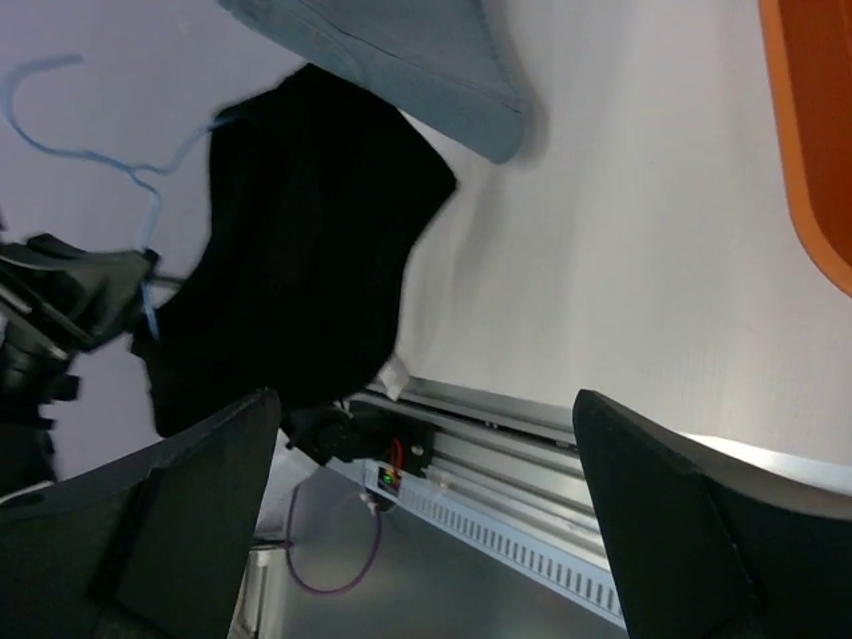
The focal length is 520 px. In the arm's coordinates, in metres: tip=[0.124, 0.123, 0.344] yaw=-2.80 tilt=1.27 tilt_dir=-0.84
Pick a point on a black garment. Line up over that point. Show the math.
Black garment: at (326, 185)
Where the gripper would land: (808, 415)
Offset right in the image: about -0.249 m
Offset up in the image: about 0.193 m
Image right, in the arm's axes = (cos(yaw), sin(yaw)) = (cos(-2.80), sin(-2.80)) = (-0.942, -0.335)
Image up, in the arm's axes = (-sin(yaw), cos(yaw)) = (0.335, -0.942)
Move = offset right * image right + offset up * image up = -0.249 * (-0.942, -0.335) + 0.193 * (0.335, -0.942) = (0.299, -0.098) m
Goal = tip + move = (0.124, 0.123) + (0.299, -0.098) = (0.423, 0.025) m
Distance to move = sqrt(0.299^2 + (-0.098)^2) = 0.315 m
Lined up before the move (within 0.02 m)? 0.315 >= 0.02, so no
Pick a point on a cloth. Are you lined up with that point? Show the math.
Cloth: at (427, 56)
Where the gripper would land: (808, 415)
Offset right in the image: about -0.223 m
Offset up in the image: about 0.347 m
Image right, in the arm's axes = (cos(yaw), sin(yaw)) = (cos(-2.80), sin(-2.80)) = (-0.942, -0.335)
Image up, in the arm's axes = (-sin(yaw), cos(yaw)) = (0.335, -0.942)
Move = offset right * image right + offset up * image up = -0.223 * (-0.942, -0.335) + 0.347 * (0.335, -0.942) = (0.326, -0.252) m
Goal = tip + move = (0.124, 0.123) + (0.326, -0.252) = (0.450, -0.129) m
Distance to move = sqrt(0.326^2 + (-0.252)^2) = 0.412 m
Lined up (within 0.02 m)? 0.412 >= 0.02, so no
